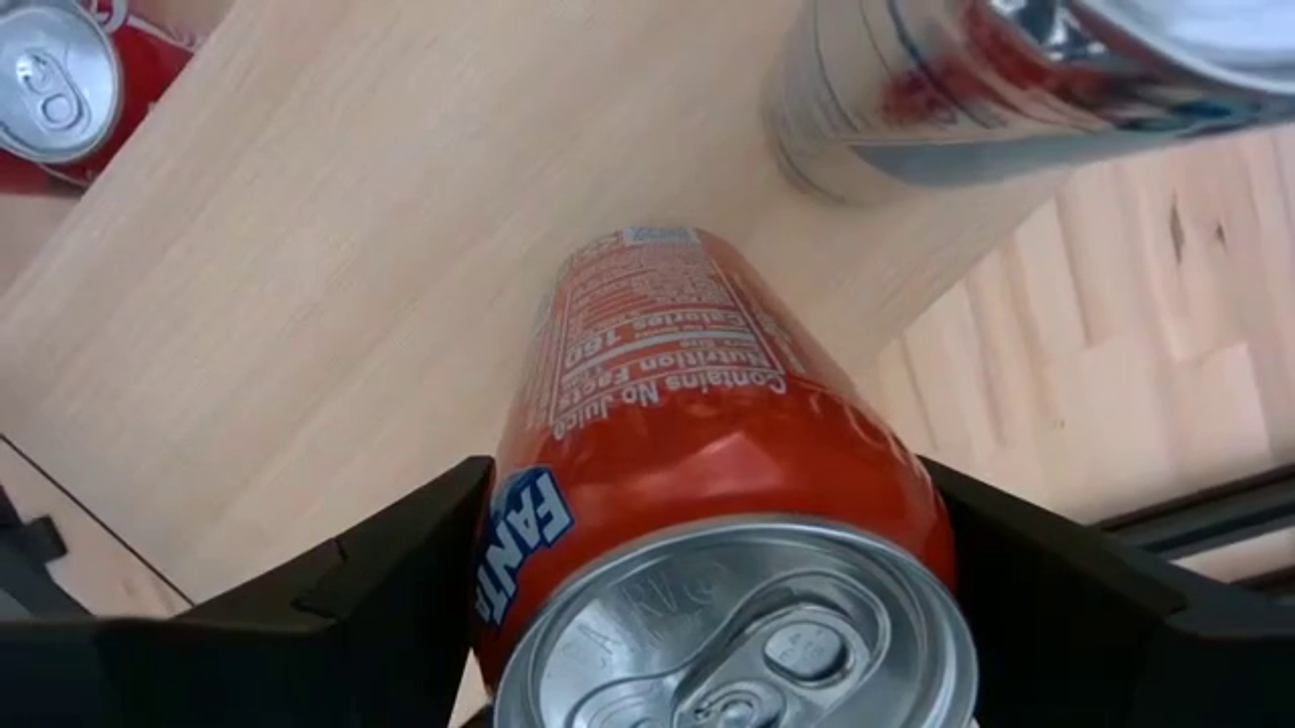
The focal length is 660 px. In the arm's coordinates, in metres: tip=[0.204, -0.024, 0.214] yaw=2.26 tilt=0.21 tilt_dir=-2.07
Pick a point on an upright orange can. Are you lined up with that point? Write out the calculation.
Upright orange can: pixel (699, 445)
Spot straight below the gripper: (705, 479)
Gap right in the picture ≈ -0.002 m
Gap up in the picture ≈ 0.016 m
Picture right, in the arm's axes = (cos(yaw), sin(yaw)) = (cos(2.26), sin(2.26)) = (-0.636, 0.772)
Picture up, in the arm's axes = (-sin(yaw), cos(yaw)) = (-0.772, -0.636)
Move = gap right * picture right + gap up * picture up = -0.002 * (-0.636, 0.772) + 0.016 * (-0.772, -0.636) = (-0.011, -0.012) m
Target = tip + move = (0.204, -0.024) + (-0.011, -0.012) = (0.193, -0.036) m
Length of the move = sqrt((-0.011)^2 + (-0.012)^2) = 0.016 m
Lined up (within 0.02 m)? 0.016 < 0.02, so yes
